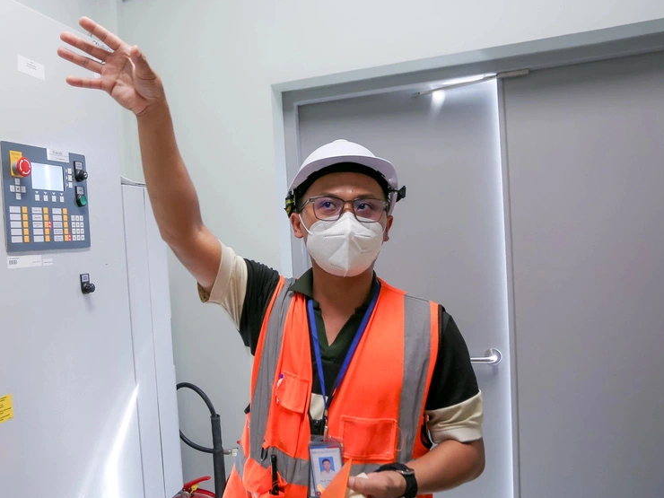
the short sleeve located at <453, 388> longest visible dimension	0.263 m.
3D dist the lanyard located at <347, 355> to the white hard hat located at <343, 157>	0.402 m.
